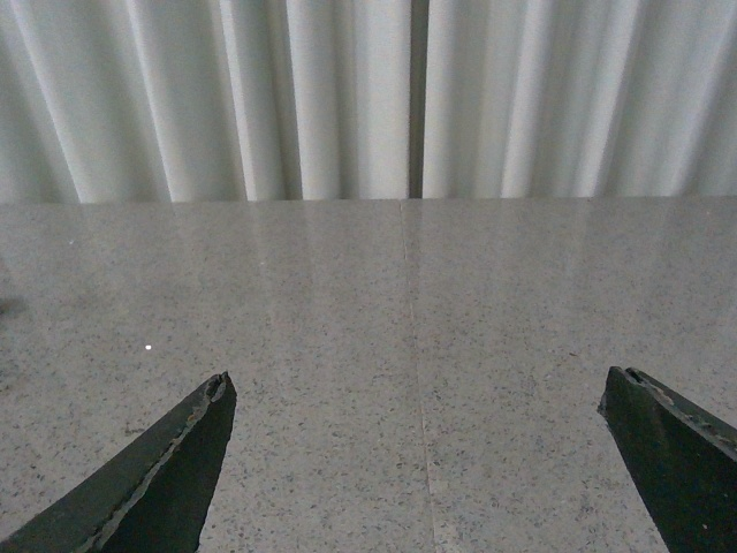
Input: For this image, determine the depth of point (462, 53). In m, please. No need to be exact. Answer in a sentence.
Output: Point (462, 53) is at a depth of 0.59 m.
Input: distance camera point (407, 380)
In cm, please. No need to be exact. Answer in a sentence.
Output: Along the camera's viewing axis, point (407, 380) is 33 cm out.
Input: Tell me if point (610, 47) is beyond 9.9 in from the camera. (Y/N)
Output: Y
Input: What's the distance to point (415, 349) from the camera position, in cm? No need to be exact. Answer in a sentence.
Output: The z-distance from the camera to point (415, 349) is 37 cm.
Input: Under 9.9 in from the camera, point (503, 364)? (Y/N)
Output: N
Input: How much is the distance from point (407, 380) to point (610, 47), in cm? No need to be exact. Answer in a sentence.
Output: From point (407, 380) to point (610, 47) it is 54 cm.
